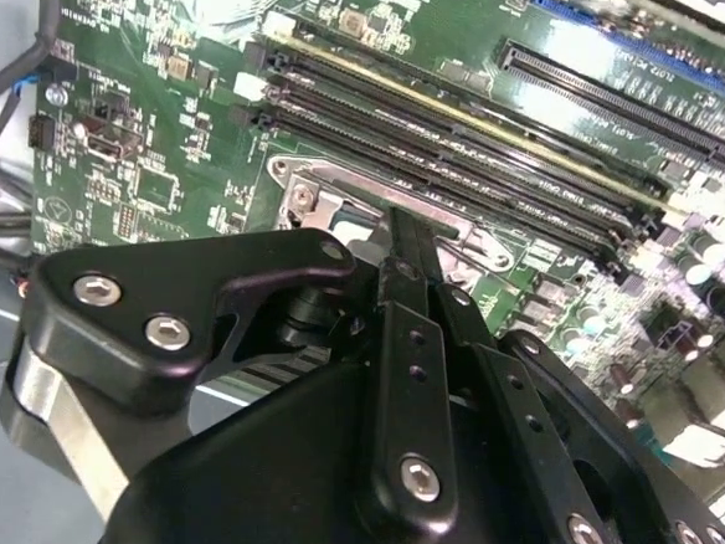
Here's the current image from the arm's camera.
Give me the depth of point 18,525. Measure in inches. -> 6.8 inches
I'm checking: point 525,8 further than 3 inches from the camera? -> yes
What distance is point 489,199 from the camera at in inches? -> 7.2 inches
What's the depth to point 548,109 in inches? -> 6.6 inches
